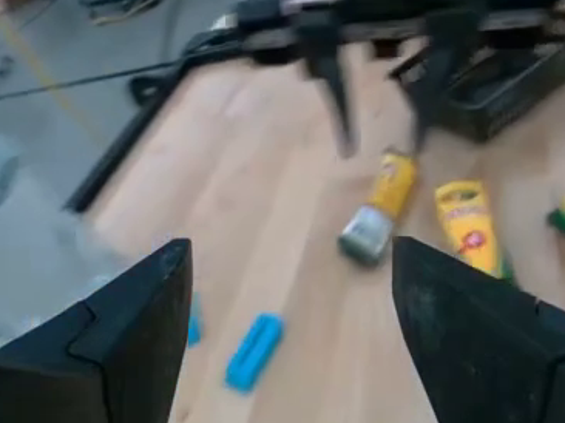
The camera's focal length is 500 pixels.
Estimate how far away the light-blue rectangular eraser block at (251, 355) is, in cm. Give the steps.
Physical size ≈ 5.9 cm
Opposite edges: (233, 388), (275, 314)
Apparent size = √((275 − 233)² + (388 − 314)²) = 85 px
Depth = focal length × physical size ÷ apparent size = 500 × 5.9 ÷ 85 = 34.7 cm
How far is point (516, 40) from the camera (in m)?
0.30
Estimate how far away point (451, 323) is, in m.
0.08
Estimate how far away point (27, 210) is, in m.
0.35
